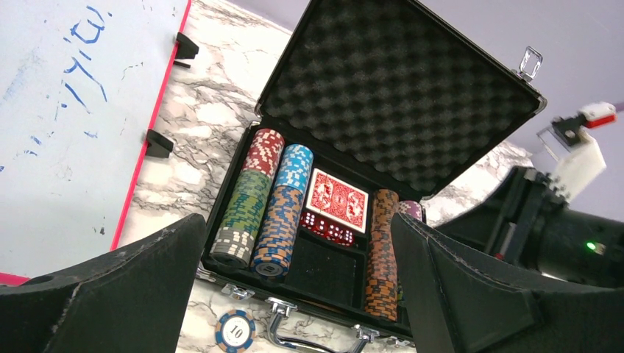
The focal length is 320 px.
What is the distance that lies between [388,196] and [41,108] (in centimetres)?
38.3

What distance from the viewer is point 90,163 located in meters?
0.264

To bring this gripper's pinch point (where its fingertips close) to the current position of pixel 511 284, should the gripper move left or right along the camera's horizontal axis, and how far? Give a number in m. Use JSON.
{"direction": "right", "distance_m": 0.049}

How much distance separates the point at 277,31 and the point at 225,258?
45.1 centimetres

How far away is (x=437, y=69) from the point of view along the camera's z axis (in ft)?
1.200

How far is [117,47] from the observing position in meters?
0.305

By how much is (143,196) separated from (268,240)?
13.9 cm

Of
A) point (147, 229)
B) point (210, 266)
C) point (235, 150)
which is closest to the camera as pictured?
point (210, 266)

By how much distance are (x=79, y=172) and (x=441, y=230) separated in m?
0.328

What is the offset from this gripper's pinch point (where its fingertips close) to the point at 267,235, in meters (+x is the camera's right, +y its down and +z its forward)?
(-0.043, 0.040, 0.187)

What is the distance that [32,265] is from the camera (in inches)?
8.39

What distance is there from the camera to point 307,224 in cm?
38.4

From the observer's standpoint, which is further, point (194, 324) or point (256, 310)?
point (256, 310)

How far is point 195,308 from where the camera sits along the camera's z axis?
0.307m

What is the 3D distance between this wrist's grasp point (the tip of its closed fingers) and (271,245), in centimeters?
18.9

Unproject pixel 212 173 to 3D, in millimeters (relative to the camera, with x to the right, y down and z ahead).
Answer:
(-124, -9, 385)

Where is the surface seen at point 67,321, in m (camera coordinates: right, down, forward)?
(-0.050, 0.029, 0.064)

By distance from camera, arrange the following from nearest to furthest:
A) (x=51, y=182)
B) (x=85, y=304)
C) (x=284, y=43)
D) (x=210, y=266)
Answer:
(x=85, y=304) < (x=51, y=182) < (x=210, y=266) < (x=284, y=43)

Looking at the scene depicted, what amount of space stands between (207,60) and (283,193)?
0.815ft

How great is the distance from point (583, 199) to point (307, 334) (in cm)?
80.6

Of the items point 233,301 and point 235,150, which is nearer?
point 233,301

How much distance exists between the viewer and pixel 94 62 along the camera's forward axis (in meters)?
0.277

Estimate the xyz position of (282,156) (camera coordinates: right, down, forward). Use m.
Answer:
(-0.041, -0.031, 0.412)

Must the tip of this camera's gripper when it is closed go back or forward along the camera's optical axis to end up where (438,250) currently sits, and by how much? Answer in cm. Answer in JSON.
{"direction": "back", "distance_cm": 5.1}

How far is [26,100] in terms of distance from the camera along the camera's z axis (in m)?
0.218

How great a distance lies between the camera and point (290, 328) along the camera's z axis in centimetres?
34.3
